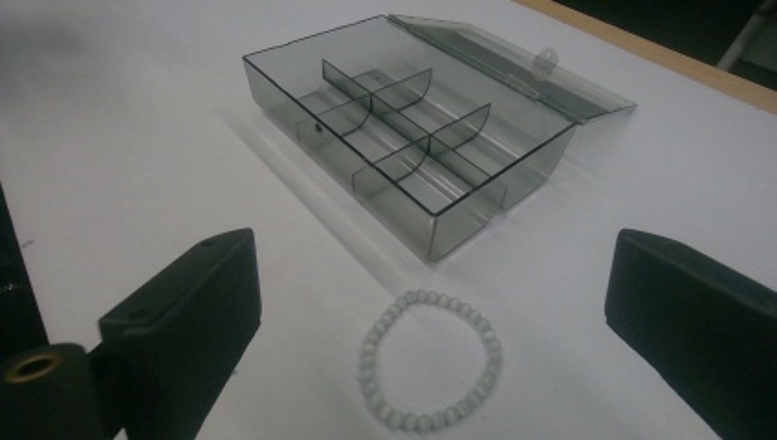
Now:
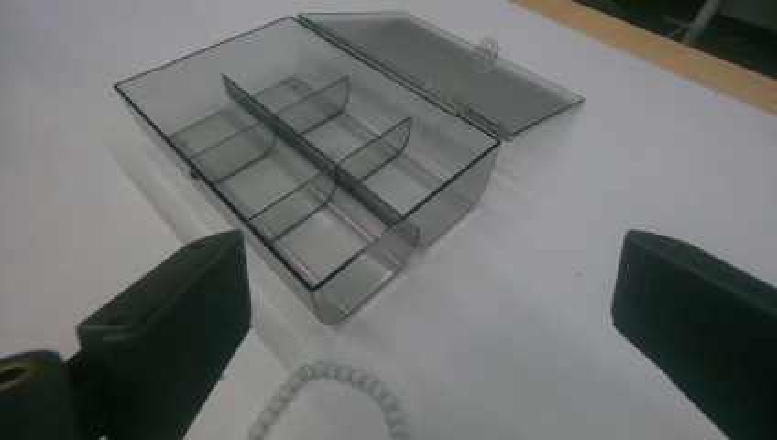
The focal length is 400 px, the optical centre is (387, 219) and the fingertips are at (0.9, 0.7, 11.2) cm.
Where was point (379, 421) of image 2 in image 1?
[475, 340]
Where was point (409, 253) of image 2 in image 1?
[493, 213]
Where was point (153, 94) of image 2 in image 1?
[272, 67]
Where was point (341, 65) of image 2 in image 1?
[426, 59]
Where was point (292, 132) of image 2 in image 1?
[388, 108]
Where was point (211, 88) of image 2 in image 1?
[311, 70]
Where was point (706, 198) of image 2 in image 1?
[756, 194]
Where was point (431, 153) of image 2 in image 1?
[502, 136]
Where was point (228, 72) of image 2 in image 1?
[327, 57]
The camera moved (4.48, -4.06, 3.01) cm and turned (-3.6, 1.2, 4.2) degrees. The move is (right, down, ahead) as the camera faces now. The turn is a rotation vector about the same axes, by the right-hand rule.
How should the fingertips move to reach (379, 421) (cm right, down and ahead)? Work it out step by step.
Match in image 1: (475, 340)
Lens distortion: small
Without the rotation = (475, 340) rotated by (3.6, -1.2, -4.2) degrees = (472, 306)
Disparity in y = 306 - 421 = -115 px
Pixels from centre = 306 - 219 = 87 px
Depth = (focal length * move down - pixels from centre * move ahead) / disparity = (400 * (-4.06) - 87 * 3.01) / (-115) = (-1624 - 261.87) / (-115) = -1885.87 / (-115) = 16.4 cm
Right of the camera = (x - centre x) * depth / focal length = (379 - 387) * 16.4 / 400 = -0.3 cm
Down from the camera = (y - centre y) * depth / focal length = (421 - 219) * 16.4 / 400 = 8.3 cm
From the fingertips = (right, down, depth) - fingertips = (-0.3, 8.3, 16.4) - (0.9, 0.7, 11.2) = (-1.2, 7.6, 5.2) cm
Between the fingers? no
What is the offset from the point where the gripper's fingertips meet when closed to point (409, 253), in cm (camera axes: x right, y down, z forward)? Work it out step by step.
Match in image 1: (493, 213)
Lens distortion: small
Without the rotation = (493, 213) rotated by (3.6, -1.2, -4.2) degrees = (483, 180)
Disparity in x = 483 - 409 = 74 px
Pixels from centre = 483 - 387 = 96 px
Depth = (focal length * move right - pixels from centre * move ahead) / disparity = (400 * 4.48 - 96 * 3.01) / 74 = (1792 - 288.96) / 74 = 1503.04 / 74 = 20.3 cm
Right of the camera = (x - centre x) * depth / focal length = (409 - 387) * 20.3 / 400 = 1.1 cm
Down from the camera = (y - centre y) * depth / focal length = (253 - 219) * 20.3 / 400 = 1.7 cm
From the fingertips = (right, down, depth) - fingertips = (1.1, 1.7, 20.3) - (0.9, 0.7, 11.2) = (0.2, 1.0, 9.1) cm
Between the fingers? no
